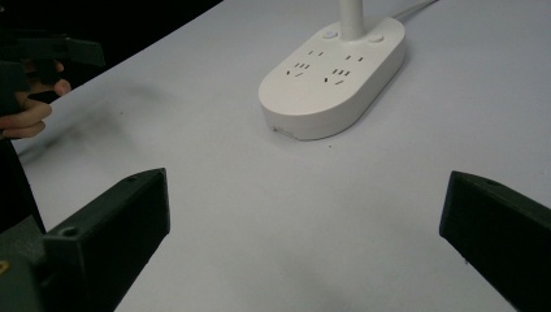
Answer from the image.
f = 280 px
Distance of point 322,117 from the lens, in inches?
Point 322,117 sits about 9.0in away.
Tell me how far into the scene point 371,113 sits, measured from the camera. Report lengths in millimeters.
I'd estimate 251mm.
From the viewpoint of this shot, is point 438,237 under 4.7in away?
no
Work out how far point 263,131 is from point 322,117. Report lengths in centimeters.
The distance is about 7.0cm.
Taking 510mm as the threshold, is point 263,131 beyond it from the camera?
no
